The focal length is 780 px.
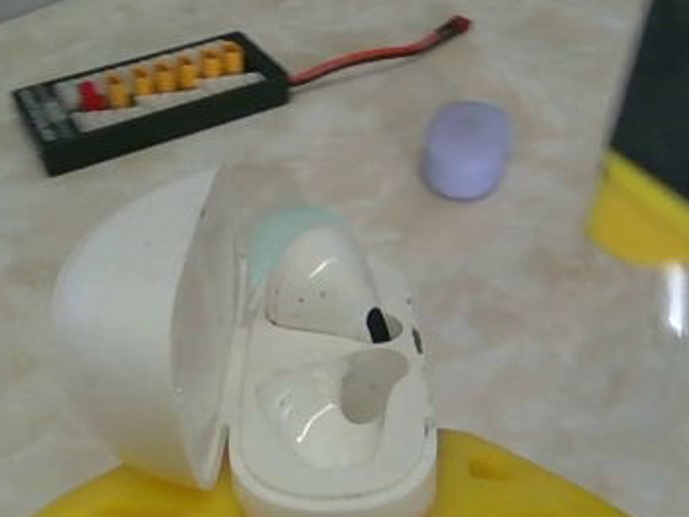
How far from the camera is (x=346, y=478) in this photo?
7.0cm

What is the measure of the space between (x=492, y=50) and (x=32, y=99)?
28.3cm

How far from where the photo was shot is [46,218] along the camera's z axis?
369 mm

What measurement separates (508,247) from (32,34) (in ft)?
1.169

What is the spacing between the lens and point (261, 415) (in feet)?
0.254

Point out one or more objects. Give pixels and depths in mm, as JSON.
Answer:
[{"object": "white charging case", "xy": [314, 399], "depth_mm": 80}]

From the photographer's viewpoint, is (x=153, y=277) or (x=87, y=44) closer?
(x=153, y=277)

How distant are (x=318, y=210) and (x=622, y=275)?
0.141 m

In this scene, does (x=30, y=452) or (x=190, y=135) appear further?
(x=190, y=135)

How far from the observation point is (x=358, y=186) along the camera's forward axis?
1.275 ft

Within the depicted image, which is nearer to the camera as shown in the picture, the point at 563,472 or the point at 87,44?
the point at 563,472

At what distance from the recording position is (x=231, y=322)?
0.279 feet

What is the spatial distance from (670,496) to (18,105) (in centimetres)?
35.8

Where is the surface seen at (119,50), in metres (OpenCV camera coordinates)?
(-0.147, -0.136, 0.494)

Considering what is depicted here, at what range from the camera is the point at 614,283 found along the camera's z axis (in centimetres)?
34.0

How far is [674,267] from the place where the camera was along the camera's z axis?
0.552ft

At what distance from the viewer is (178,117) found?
0.413m

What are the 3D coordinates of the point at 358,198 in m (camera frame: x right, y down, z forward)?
(0.007, -0.030, 0.382)
